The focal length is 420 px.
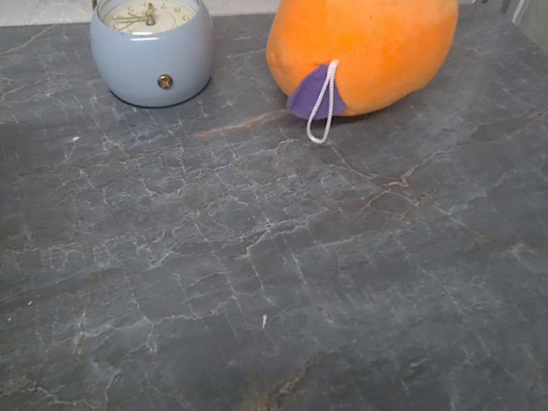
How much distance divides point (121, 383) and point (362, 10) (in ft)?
0.68

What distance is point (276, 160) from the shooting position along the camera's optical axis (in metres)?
0.26

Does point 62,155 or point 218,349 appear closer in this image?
point 218,349

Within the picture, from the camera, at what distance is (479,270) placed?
0.703 ft

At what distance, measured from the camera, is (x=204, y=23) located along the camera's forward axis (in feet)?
0.90

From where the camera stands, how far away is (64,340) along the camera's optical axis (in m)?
0.18

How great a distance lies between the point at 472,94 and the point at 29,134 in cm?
31.2

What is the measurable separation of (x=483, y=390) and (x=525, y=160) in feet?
0.50

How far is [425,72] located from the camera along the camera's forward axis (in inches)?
9.94

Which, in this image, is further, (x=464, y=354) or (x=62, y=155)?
(x=62, y=155)

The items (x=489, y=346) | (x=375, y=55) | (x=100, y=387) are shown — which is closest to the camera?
(x=100, y=387)

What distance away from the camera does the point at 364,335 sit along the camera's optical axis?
7.43 inches

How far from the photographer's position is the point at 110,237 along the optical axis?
0.717 ft

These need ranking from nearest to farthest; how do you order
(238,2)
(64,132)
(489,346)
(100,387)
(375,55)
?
(100,387)
(489,346)
(375,55)
(64,132)
(238,2)

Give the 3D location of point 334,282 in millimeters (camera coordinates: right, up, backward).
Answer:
(29, -35, -206)

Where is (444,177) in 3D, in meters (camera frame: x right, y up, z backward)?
(0.102, 0.016, -0.255)

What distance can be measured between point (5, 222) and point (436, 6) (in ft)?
0.86

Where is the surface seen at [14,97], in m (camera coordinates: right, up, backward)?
(-0.189, 0.073, -0.297)

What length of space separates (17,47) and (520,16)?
481 mm

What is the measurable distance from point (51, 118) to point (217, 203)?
14.1cm

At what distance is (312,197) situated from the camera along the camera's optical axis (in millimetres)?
241

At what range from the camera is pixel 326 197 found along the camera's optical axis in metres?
0.24

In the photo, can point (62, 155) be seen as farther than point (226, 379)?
Yes
